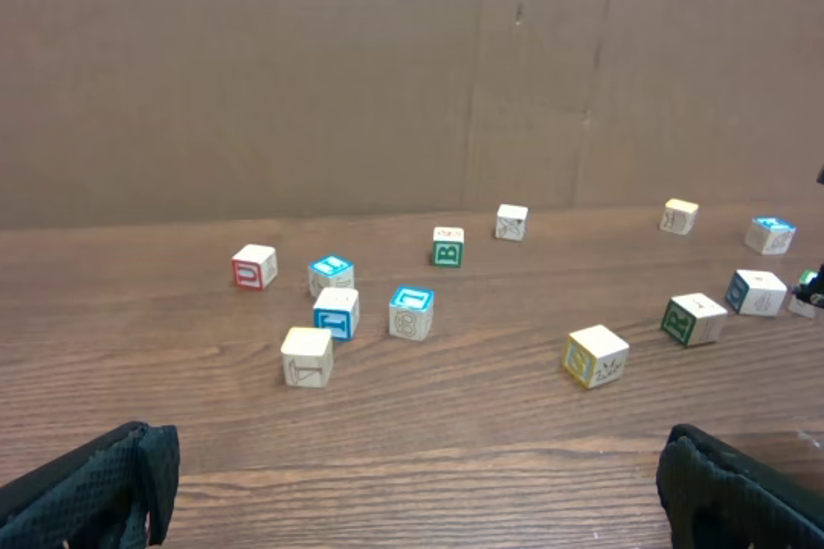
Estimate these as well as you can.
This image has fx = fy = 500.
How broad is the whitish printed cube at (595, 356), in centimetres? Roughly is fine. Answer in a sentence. To fit around the whitish printed cube at (595, 356), the fingers should spread 4 cm.
